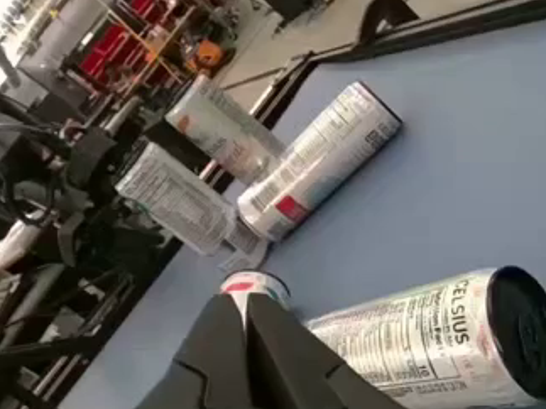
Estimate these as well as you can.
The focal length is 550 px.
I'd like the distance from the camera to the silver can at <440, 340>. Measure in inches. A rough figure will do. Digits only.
9
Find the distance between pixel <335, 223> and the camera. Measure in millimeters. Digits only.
436
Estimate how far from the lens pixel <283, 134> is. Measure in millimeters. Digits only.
673
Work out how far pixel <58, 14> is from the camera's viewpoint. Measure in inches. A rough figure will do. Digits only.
168
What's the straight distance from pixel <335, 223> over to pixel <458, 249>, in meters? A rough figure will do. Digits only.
0.13
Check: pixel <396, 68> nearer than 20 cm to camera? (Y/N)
N
